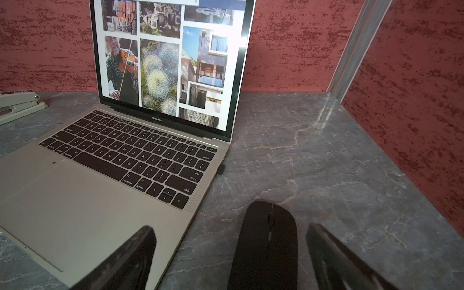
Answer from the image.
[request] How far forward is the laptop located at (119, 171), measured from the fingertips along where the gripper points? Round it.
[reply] ~12 cm.
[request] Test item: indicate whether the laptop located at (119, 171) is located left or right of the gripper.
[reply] Left.
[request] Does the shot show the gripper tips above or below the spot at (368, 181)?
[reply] Below.
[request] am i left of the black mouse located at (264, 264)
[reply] Yes.
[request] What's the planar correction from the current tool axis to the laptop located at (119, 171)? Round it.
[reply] 16 cm to the left / 5 cm down.
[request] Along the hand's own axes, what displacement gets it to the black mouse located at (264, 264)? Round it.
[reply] 3 cm to the right / 7 cm down / 2 cm forward.
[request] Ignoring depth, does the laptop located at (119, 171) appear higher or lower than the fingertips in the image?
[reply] Higher.
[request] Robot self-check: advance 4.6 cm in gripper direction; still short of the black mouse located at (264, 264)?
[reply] No.
